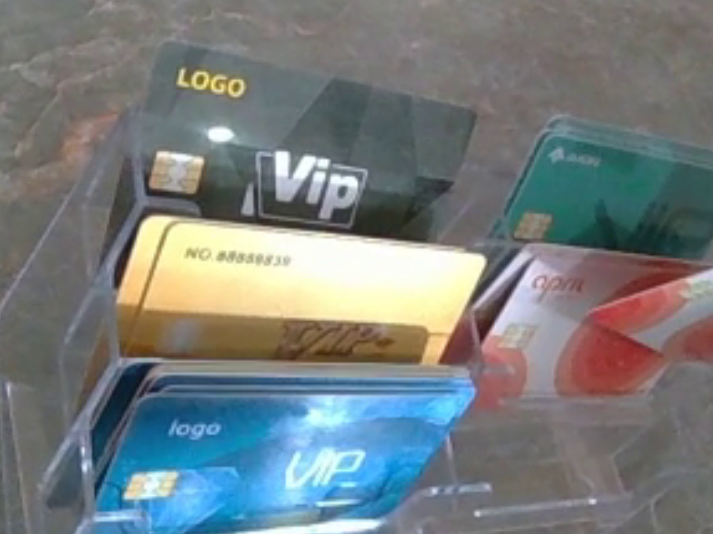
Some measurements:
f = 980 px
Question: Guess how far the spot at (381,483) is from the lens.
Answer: about 25.2 centimetres

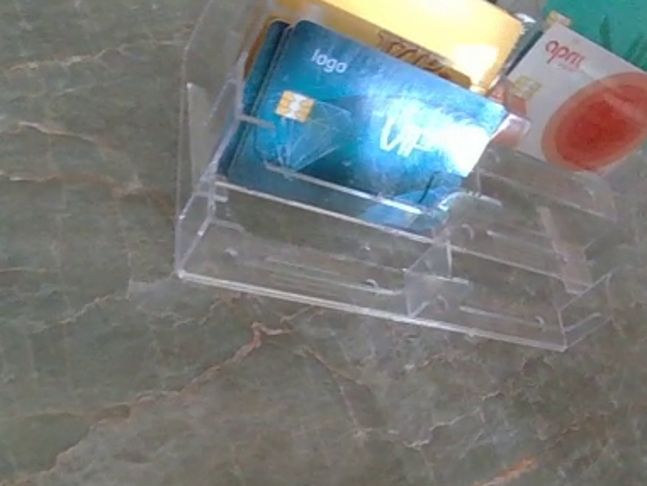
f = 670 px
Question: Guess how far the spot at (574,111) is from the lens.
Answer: about 27.9 centimetres

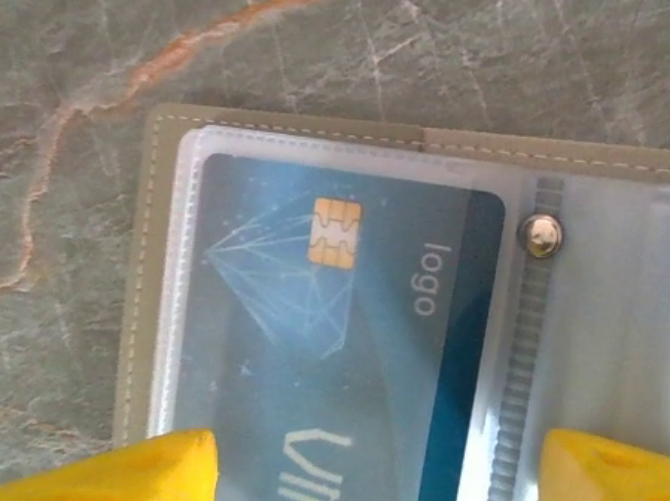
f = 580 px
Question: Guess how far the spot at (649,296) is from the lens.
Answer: about 8.6 centimetres

